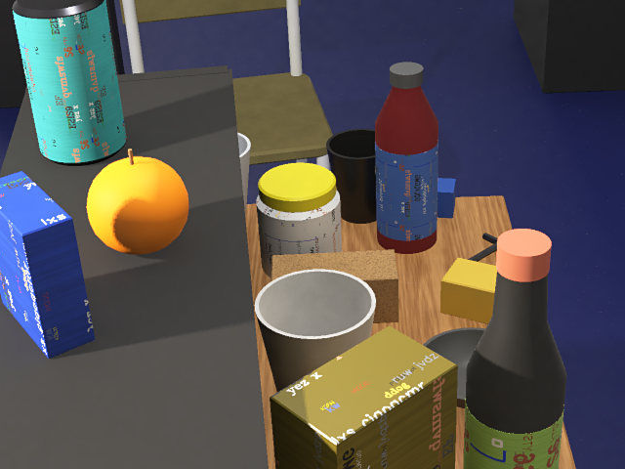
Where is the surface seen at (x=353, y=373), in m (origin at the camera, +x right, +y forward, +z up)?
(0.023, 0.609, -0.078)

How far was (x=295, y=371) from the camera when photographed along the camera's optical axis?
805mm

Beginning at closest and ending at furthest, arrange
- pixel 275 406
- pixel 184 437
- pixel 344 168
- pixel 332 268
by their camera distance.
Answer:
pixel 184 437 → pixel 275 406 → pixel 332 268 → pixel 344 168

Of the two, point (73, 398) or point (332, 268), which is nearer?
point (73, 398)

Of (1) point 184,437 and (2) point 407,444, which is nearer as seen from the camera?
(1) point 184,437

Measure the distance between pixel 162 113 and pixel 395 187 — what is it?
0.240 meters

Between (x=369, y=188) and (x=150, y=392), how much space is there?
52.4 centimetres

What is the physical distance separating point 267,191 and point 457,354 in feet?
0.732

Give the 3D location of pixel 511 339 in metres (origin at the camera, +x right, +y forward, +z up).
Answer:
(0.115, 0.637, -0.061)

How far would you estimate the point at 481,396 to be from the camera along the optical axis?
25.78 inches

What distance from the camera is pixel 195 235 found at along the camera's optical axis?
72.1 cm

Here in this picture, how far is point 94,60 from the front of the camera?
77.8 centimetres

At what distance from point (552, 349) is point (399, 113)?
1.253 ft

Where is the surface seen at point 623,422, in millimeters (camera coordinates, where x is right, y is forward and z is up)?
(629, 2224, -380)

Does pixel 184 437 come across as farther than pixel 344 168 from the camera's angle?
No

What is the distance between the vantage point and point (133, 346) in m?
0.620

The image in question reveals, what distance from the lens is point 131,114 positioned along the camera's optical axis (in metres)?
0.890

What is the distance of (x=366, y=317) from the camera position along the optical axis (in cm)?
79.8

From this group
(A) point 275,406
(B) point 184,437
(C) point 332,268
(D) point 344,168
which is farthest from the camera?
(D) point 344,168

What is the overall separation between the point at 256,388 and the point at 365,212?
1.716 ft

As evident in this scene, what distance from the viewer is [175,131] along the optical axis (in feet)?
2.818

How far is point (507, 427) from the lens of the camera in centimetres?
65.5

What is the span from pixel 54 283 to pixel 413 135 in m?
0.466
